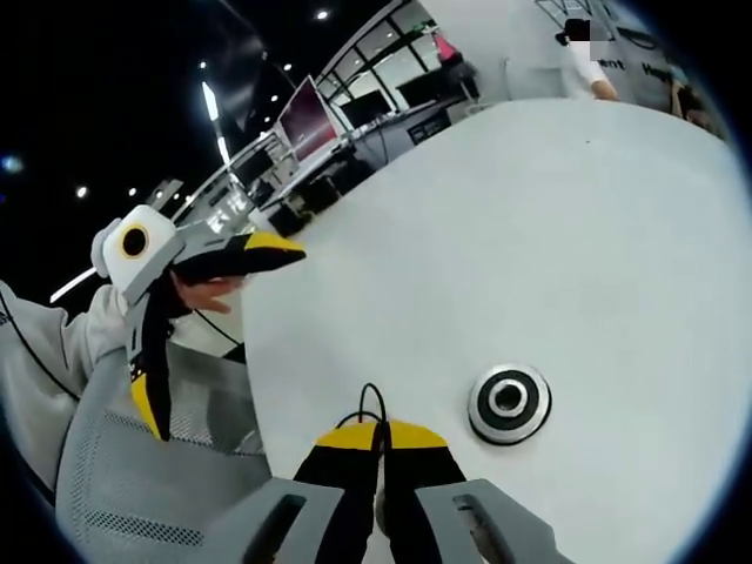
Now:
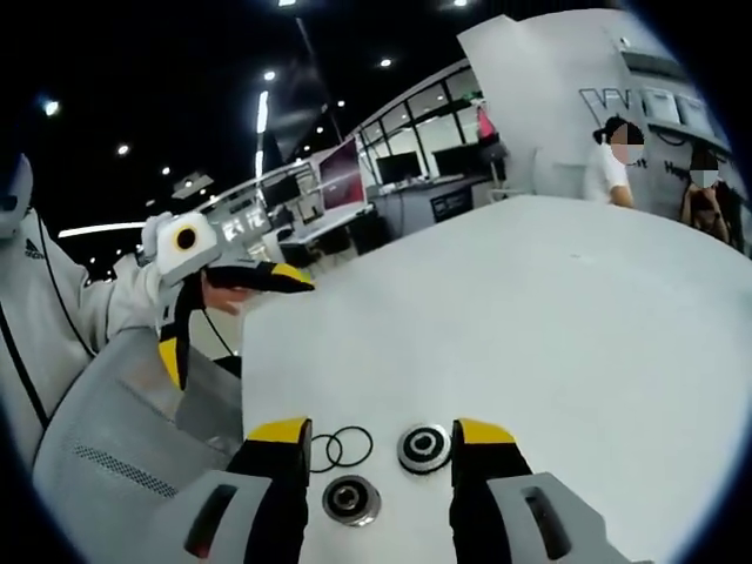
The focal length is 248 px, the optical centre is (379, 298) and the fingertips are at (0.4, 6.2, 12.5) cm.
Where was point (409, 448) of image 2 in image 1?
[487, 406]
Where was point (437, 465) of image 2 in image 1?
[533, 429]
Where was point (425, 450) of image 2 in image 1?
[514, 409]
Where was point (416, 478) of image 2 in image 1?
[502, 450]
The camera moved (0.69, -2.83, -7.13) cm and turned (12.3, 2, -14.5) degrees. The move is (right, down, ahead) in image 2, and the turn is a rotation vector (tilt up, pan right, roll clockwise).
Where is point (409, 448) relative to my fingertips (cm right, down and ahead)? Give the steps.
In image 1: (487, 406)
Lens distortion: too large to triangulate
Estimated depth ~ 16.0 cm
Right of the camera ~ 2.3 cm
Down from the camera ~ 11.2 cm
Offset = (right, down, depth) - fingertips = (2.3, 11.2, 16.0) - (0.4, 6.2, 12.5) = (1.9, 5.0, 3.5) cm
If I closed now, would that point be between the fingertips? no
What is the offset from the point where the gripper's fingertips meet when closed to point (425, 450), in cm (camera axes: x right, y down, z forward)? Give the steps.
In image 1: (514, 409)
Lens distortion: too large to triangulate
Estimated depth ~ 15.3 cm
Right of the camera ~ 3.4 cm
Down from the camera ~ 11.0 cm
Offset = (right, down, depth) - fingertips = (3.4, 11.0, 15.3) - (0.4, 6.2, 12.5) = (3.0, 4.8, 2.8) cm
If I closed now, would that point be between the fingertips? no
